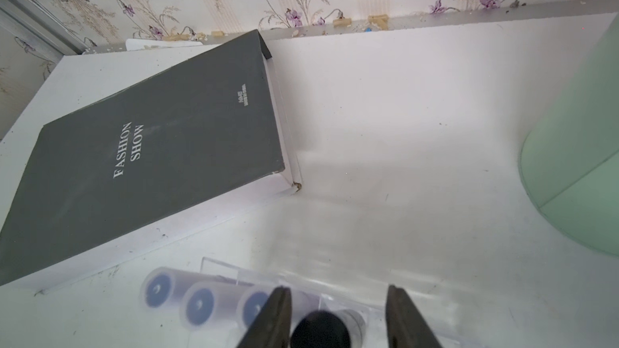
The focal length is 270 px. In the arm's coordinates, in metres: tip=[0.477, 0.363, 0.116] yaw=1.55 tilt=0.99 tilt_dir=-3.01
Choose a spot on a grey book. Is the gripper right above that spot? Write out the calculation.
Grey book: at (148, 166)
Where the gripper would land: (370, 306)
Gap right in the image: about -0.184 m
Gap up in the image: about 0.100 m
Image right, in the arm's axes = (cos(yaw), sin(yaw)) = (cos(1.55), sin(1.55)) = (0.021, 1.000)
Image up, in the arm's axes = (-sin(yaw), cos(yaw)) = (-1.000, 0.021)
Move = gap right * image right + gap up * image up = -0.184 * (0.021, 1.000) + 0.100 * (-1.000, 0.021) = (-0.104, -0.182) m
Goal = tip + move = (0.477, 0.363) + (-0.104, -0.182) = (0.373, 0.181) m
Length of the move = sqrt((-0.104)^2 + (-0.182)^2) = 0.210 m
Lined up (within 0.02 m)? 0.210 >= 0.02, so no
